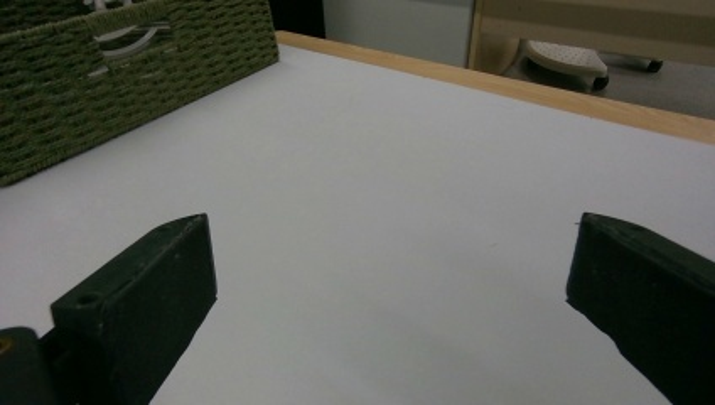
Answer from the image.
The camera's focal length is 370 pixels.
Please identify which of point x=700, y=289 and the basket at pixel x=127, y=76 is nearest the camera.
point x=700, y=289
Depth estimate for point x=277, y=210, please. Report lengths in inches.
12.2 inches
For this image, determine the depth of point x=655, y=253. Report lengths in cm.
7.0 centimeters
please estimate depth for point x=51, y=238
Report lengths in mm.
304 millimeters
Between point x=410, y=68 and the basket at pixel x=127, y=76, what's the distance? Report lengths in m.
0.363 meters
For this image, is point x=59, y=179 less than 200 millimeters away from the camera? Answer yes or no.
no
